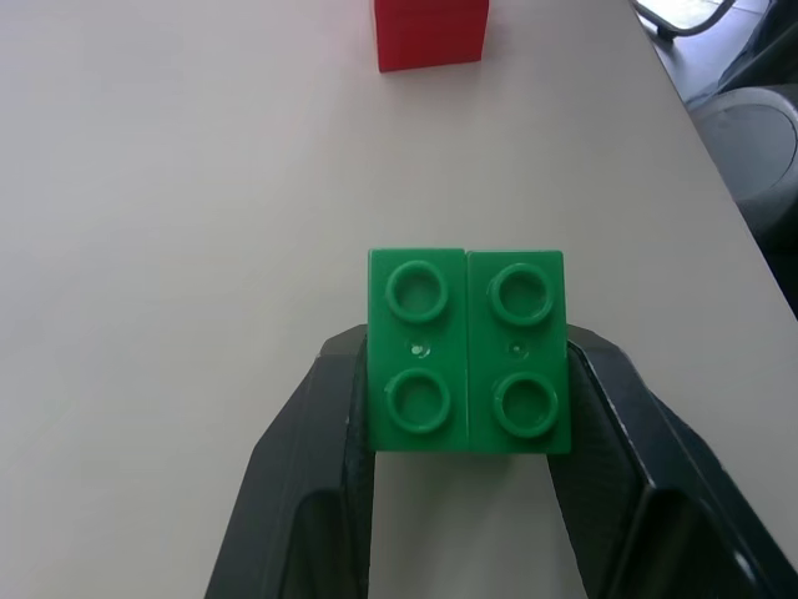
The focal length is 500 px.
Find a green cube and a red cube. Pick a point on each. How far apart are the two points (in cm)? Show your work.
Green cube: at (417, 352), depth ≈ 7.9 cm
Red cube: at (419, 31), depth ≈ 15.2 cm
Gap in the image plane ≈ 9.2 cm
Depth gap = 15.2 - 7.9 = 7.3 cm
Distance = √(gap in the image plane² + depth gap²) = √(9.2² + 7.3²) = 11.7 cm
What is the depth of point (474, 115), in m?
0.155
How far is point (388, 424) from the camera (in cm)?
7.9
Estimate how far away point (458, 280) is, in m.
0.080
